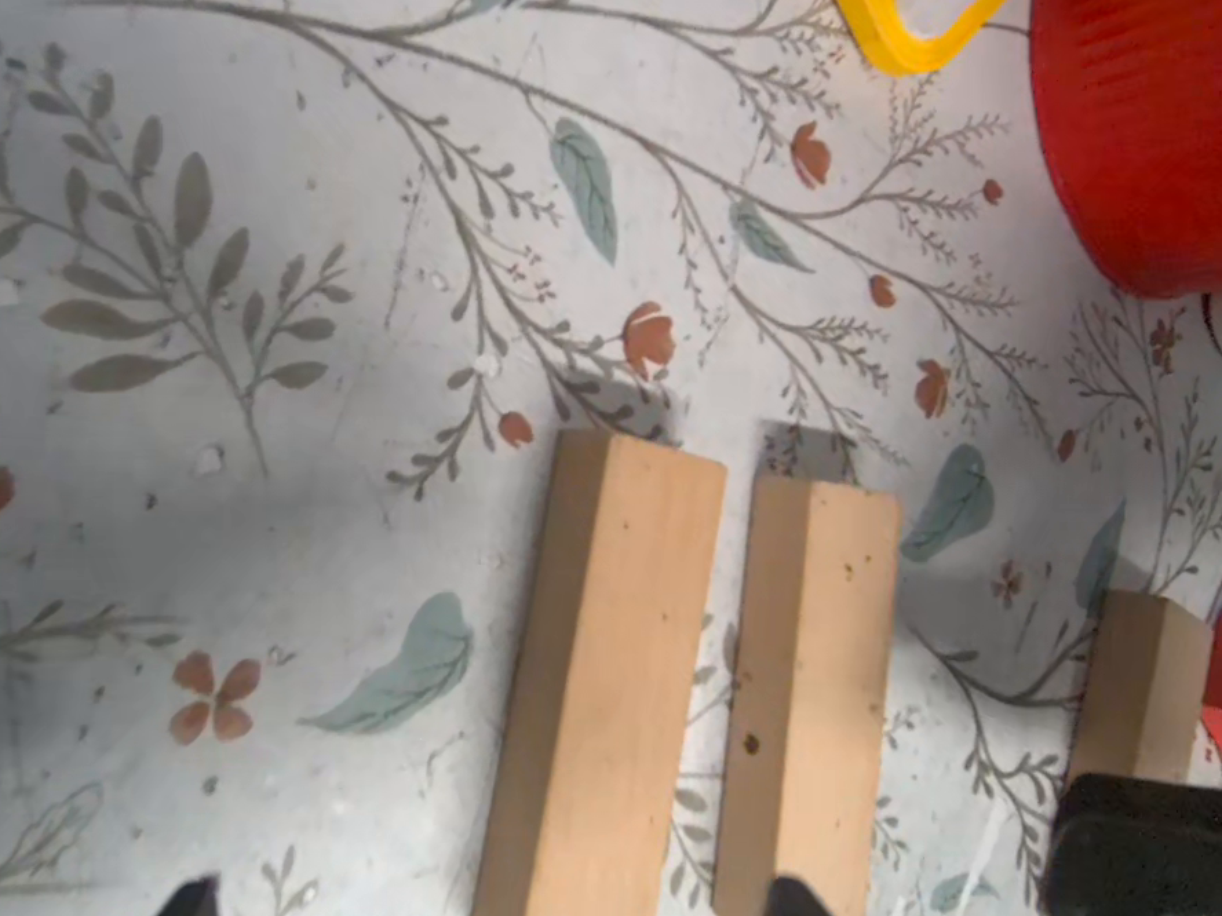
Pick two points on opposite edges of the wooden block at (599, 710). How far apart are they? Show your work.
True span ≈ 2.8 cm
Edges: (511, 696), (685, 724)
Span in pixels = √((685 - 511)² + (724 - 696)²) = 176 px
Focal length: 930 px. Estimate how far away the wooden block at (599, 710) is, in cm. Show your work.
Depth = focal length · true span / span in pixels = 930 · 2.8 / 176 = 14.8 cm
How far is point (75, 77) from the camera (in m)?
0.118
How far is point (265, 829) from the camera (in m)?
0.129
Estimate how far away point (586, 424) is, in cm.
15.6
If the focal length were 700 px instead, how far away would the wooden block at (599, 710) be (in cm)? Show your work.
Depth = focal length · true span / span in pixels = 700 · 2.8 / 176 = 11.1 cm
